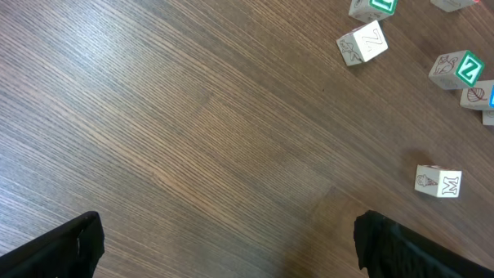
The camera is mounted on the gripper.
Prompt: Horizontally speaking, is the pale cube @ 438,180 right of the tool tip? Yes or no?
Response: Yes

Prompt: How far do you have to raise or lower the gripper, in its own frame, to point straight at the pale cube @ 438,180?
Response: Down 10.0 centimetres

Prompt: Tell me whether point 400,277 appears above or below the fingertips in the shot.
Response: Below

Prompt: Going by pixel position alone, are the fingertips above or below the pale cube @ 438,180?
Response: Below

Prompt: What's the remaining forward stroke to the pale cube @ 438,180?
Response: 16.2 centimetres

